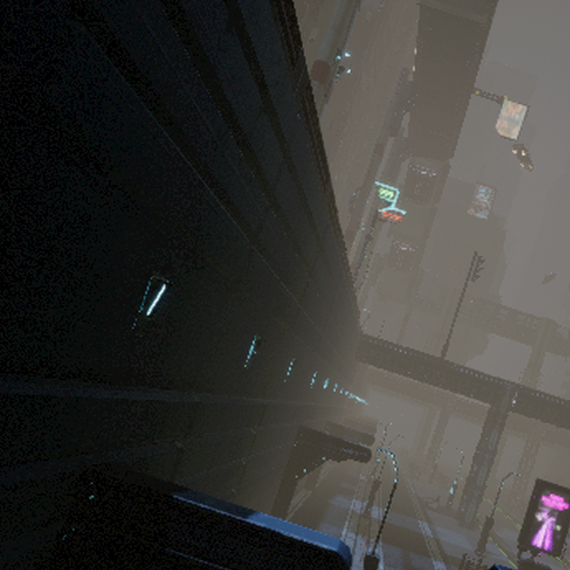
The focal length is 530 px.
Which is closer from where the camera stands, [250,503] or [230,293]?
[230,293]

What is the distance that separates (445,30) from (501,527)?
47.3 m

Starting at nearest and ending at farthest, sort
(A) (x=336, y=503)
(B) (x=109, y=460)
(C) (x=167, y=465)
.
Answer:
(B) (x=109, y=460) < (C) (x=167, y=465) < (A) (x=336, y=503)

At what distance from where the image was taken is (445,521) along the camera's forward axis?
38036mm

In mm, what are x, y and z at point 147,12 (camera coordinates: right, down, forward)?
(-1249, -2569, 6006)

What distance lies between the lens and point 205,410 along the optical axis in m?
10.9

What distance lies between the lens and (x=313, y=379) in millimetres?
25341

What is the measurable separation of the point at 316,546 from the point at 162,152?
508 centimetres

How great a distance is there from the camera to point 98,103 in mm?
5636

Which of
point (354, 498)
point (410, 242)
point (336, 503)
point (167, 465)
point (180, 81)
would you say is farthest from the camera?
point (410, 242)

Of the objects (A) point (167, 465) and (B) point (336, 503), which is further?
(B) point (336, 503)

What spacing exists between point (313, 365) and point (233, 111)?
55.7 ft

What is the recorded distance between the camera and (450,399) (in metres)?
72.6

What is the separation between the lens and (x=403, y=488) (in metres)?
49.9

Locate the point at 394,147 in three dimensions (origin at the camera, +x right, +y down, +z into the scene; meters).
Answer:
(13.05, -15.65, 64.06)

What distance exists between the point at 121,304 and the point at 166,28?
10.4ft

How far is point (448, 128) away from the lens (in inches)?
2321

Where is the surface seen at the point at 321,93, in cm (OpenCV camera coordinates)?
(205, -929, 2842)

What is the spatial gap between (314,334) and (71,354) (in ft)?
48.1

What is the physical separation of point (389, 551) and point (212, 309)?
20.7m

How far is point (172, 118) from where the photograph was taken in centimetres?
694

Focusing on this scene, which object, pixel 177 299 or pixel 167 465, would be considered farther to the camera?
pixel 167 465

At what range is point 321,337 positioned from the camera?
74.1ft
